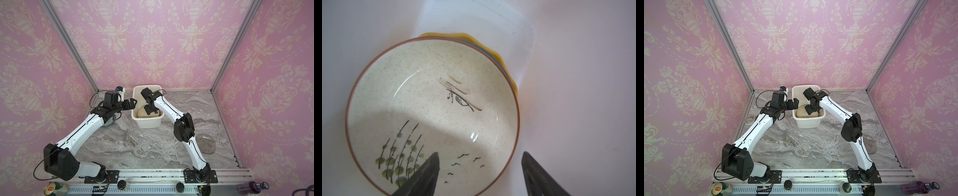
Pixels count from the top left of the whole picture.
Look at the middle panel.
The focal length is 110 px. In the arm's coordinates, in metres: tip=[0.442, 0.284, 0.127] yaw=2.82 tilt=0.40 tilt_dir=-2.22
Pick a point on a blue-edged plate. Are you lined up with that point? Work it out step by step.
Blue-edged plate: pixel (484, 52)
Going straight down, the gripper lands at: (472, 130)
Gap right in the image: about 0.010 m
Gap up in the image: about 0.092 m
Image right, in the arm's axes = (cos(yaw), sin(yaw)) = (cos(2.82), sin(2.82)) = (-0.949, 0.316)
Image up, in the arm's axes = (-sin(yaw), cos(yaw)) = (-0.316, -0.949)
Move = gap right * image right + gap up * image up = 0.010 * (-0.949, 0.316) + 0.092 * (-0.316, -0.949) = (-0.039, -0.084) m
Goal = tip + move = (0.442, 0.284) + (-0.039, -0.084) = (0.403, 0.200) m
Length of the move = sqrt((-0.039)^2 + (-0.084)^2) = 0.093 m
Lined up (within 0.02 m)? 0.093 >= 0.02, so no
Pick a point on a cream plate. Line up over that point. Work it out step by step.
Cream plate: pixel (431, 101)
Going straight down, the gripper lands at: (472, 130)
Gap right in the image: about -0.053 m
Gap up in the image: about 0.039 m
Image right, in the arm's axes = (cos(yaw), sin(yaw)) = (cos(2.82), sin(2.82)) = (-0.949, 0.316)
Image up, in the arm's axes = (-sin(yaw), cos(yaw)) = (-0.316, -0.949)
Move = gap right * image right + gap up * image up = -0.053 * (-0.949, 0.316) + 0.039 * (-0.316, -0.949) = (0.038, -0.054) m
Goal = tip + move = (0.442, 0.284) + (0.038, -0.054) = (0.480, 0.230) m
Length of the move = sqrt(0.038^2 + (-0.054)^2) = 0.066 m
Lined up to begin with (within 0.02 m)? 0.066 >= 0.02, so no
